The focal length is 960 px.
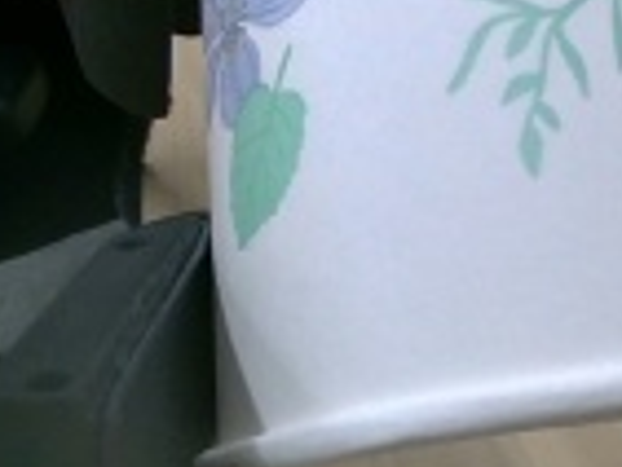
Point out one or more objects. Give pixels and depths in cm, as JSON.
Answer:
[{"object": "cup", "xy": [465, 107], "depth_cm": 6.3}]

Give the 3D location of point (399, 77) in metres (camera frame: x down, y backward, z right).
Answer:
(-0.011, -0.066, 0.006)

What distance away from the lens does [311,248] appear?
0.066 metres

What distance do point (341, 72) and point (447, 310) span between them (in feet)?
0.063

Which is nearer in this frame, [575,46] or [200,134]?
[575,46]

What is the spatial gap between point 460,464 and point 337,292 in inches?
5.97

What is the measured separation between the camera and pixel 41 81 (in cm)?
38.3

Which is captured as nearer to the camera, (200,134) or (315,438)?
(315,438)

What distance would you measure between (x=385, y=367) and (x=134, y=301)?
0.074 feet

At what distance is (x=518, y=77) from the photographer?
0.064m

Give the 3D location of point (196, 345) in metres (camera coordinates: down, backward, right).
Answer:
(0.009, -0.077, -0.009)

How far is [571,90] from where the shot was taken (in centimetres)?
6.3

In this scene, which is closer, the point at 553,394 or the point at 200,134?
the point at 553,394

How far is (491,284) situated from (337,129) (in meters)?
0.016

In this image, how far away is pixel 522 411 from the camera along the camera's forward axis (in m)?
0.056

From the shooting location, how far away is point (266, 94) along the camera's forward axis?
0.072 metres

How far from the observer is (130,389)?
64mm

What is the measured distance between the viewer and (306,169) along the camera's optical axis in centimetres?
6.7
